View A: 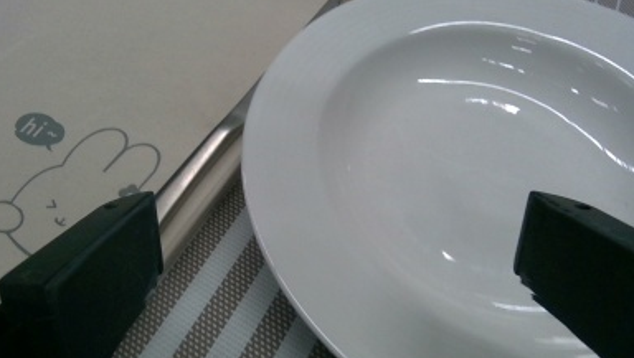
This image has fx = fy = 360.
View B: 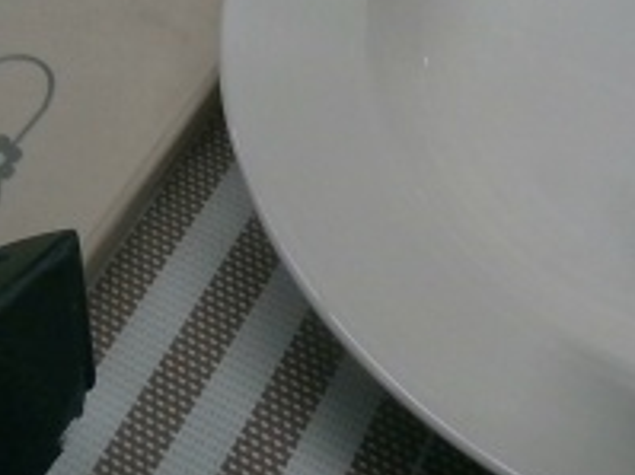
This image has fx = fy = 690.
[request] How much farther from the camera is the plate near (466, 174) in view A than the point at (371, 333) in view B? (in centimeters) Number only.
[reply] 5.2
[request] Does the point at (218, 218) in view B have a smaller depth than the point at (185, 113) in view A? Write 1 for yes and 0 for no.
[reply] 1
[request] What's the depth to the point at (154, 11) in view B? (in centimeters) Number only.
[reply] 18.7
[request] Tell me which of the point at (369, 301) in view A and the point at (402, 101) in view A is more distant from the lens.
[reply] point at (402, 101) in view A
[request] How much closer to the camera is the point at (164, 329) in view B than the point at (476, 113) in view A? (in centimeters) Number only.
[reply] 3.4
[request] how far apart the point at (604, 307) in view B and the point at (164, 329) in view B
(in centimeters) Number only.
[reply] 9.4
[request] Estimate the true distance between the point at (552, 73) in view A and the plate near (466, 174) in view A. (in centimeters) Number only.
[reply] 7.2
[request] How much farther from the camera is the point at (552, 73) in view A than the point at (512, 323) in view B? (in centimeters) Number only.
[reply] 6.3
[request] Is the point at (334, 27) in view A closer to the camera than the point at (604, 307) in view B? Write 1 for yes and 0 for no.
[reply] 0
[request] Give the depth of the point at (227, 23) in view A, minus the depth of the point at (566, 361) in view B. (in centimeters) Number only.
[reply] 11.0
